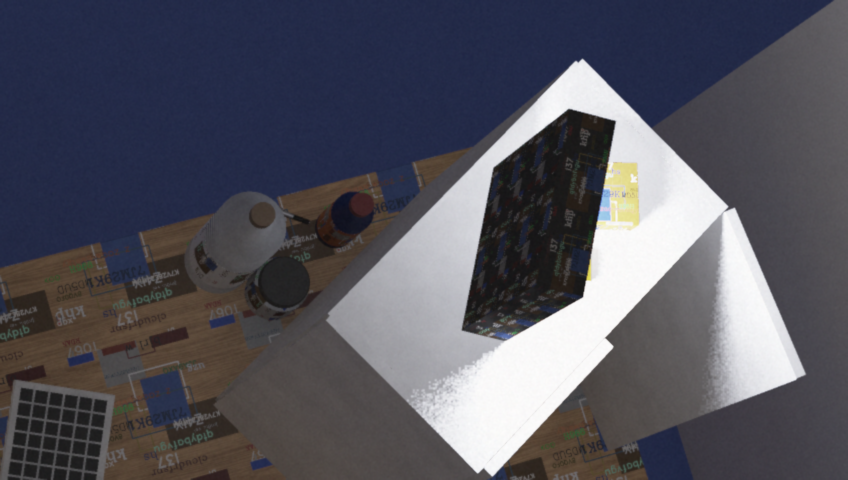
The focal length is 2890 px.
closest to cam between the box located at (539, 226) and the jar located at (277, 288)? the box
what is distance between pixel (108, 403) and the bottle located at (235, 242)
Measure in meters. 0.32 meters
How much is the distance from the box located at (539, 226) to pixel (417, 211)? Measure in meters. 0.51 meters
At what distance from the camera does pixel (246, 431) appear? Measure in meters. 3.71 meters
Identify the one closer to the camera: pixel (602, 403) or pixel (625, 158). pixel (625, 158)
